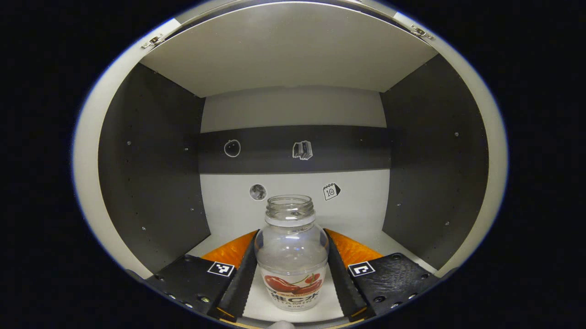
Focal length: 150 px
Question: Which is nearest the camera out of point (389, 214) and point (201, 86)?
Answer: point (201, 86)

Question: How far is point (389, 130) from point (389, 214), in cm? Round it. Leave out the unit.
Answer: 24

Question: How far off is point (316, 124) from whoever took this picture, in cm? Round it. Leave out the unit.
Answer: 30

Question: Checking: how far is point (368, 178) from point (377, 159), in cm? Round it. Leave out the unit.
Answer: 6

Question: How much distance separates the camera from point (377, 159), in cm? Round it. Leave out the unit.
Answer: 30

Question: Could you estimate how far point (206, 105) is from the camera, in cm? Round it. Leave out the unit.
Answer: 30

Question: How far is it from point (201, 86) over to point (316, 124), in cm? Round it. Leave out the unit.
Answer: 28

Question: does the camera sit more than 76 centimeters from point (368, 178)
Yes or no?
Answer: No

